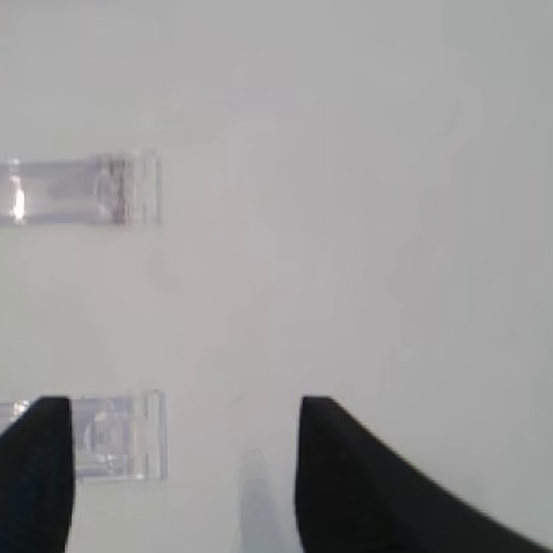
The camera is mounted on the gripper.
shift to point the jaws at the lettuce rack near column 100, row 440 (cm; use signs: + is right and up):
[-4, -10]
the lettuce rack near column 100, row 440 depth (from camera) (cm):
30
